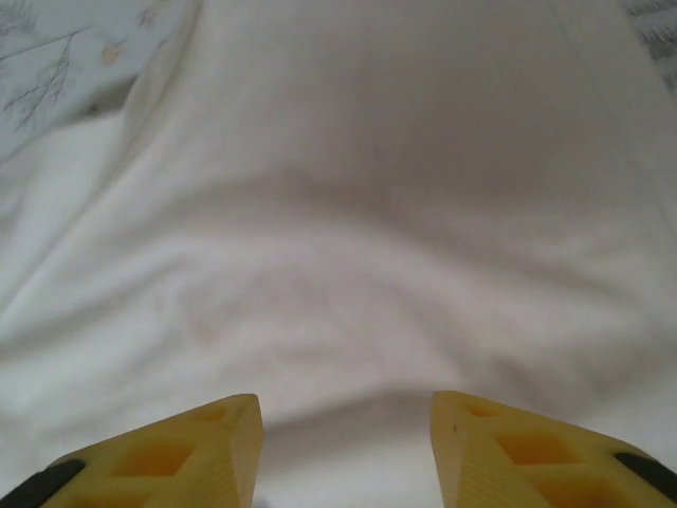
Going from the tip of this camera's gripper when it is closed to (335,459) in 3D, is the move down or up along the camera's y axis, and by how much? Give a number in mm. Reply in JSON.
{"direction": "down", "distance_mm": 48}

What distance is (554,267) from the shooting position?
0.15 metres

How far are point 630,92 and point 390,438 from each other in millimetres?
161

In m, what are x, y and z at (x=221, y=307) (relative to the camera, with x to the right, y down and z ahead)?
(-0.052, 0.023, 0.179)

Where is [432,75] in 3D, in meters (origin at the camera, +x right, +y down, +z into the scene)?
(0.037, -0.072, 0.167)

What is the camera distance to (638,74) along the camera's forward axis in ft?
0.50

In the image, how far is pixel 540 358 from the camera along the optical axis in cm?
15.5

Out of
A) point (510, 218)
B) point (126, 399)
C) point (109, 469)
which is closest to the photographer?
point (109, 469)

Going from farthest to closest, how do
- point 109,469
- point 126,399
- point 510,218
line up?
point 126,399 > point 510,218 > point 109,469

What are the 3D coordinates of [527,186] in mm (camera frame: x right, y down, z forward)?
(71, -26, 158)

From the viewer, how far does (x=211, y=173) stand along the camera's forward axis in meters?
0.18

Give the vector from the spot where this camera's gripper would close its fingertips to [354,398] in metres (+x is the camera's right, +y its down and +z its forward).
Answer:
(0.004, 0.023, 0.073)

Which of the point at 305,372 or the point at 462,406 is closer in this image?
the point at 462,406

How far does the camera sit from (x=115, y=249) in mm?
189

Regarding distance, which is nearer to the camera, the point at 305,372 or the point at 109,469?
the point at 109,469

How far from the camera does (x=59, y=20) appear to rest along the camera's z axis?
20.0 cm

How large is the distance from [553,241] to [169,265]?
0.16 metres

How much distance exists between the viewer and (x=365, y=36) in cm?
17.2

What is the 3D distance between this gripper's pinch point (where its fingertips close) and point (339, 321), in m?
0.08

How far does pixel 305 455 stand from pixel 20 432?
0.459ft

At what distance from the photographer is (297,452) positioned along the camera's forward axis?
0.17 meters

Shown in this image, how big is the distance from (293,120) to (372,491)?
0.16 metres

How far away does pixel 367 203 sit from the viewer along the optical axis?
16.9 centimetres

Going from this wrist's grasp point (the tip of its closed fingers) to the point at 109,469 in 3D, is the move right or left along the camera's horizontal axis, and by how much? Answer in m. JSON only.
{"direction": "left", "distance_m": 0.036}

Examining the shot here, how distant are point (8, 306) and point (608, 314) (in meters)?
0.27

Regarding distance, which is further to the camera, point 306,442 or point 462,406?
point 306,442

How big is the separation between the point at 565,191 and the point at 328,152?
9.4cm
